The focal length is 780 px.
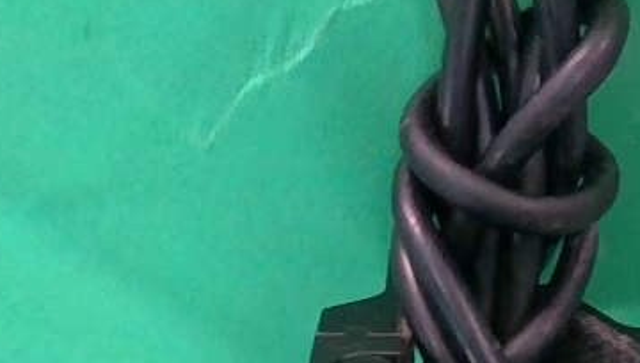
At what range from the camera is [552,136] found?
0.127m

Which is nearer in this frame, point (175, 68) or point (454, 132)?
point (454, 132)

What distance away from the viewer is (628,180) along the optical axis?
0.513ft

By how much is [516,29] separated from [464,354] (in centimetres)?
5.7

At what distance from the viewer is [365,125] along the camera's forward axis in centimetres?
17.4

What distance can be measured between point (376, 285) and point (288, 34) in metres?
0.060

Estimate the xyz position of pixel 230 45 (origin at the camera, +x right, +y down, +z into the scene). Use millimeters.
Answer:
(-19, -30, 181)

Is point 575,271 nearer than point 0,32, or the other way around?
point 575,271

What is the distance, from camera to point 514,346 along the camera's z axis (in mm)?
131

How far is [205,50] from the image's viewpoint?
0.183m

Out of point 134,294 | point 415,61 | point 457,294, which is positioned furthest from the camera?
point 134,294

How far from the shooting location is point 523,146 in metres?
0.126

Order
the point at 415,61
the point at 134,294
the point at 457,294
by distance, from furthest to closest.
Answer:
1. the point at 134,294
2. the point at 415,61
3. the point at 457,294

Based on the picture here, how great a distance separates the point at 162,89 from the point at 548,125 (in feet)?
0.323

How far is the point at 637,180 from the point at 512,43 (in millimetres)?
46

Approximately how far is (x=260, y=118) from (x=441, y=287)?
7.1cm

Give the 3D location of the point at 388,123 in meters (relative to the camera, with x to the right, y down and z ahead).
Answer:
(0.016, -0.012, 0.173)

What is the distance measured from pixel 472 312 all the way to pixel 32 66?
12.8 centimetres

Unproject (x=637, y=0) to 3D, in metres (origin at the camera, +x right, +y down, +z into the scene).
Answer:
(0.062, -0.035, 0.148)

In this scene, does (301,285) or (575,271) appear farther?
(301,285)

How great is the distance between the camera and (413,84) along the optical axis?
0.552 feet

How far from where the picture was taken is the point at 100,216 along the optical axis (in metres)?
0.204

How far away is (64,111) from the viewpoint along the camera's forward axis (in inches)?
7.86
